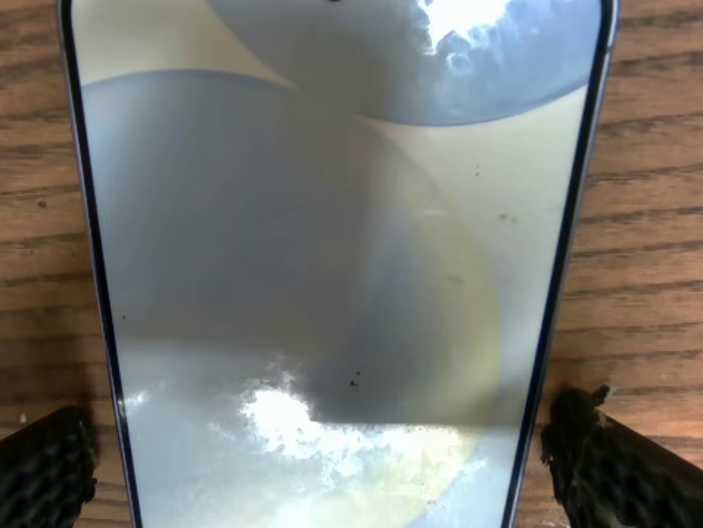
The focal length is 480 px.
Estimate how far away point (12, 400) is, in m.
0.095
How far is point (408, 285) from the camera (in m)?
0.077
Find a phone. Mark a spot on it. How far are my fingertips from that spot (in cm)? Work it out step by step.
Where the fingertips would meet: pixel (303, 432), depth ~ 9.5 cm
Phone: pixel (333, 142), depth ~ 7.0 cm
Ahead = object depth - fingertip depth = 7.0 - 9.5 = -2.5 cm
Right of the fingertips ~ 0.5 cm
Down from the fingertips ~ -5.1 cm
Total distance = sqrt(ahead**2 + right**2 + down**2) = sqrt((-2.5)**2 + 0.5**2 + (-5.1)**2) = 5.7 cm
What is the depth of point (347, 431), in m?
0.087
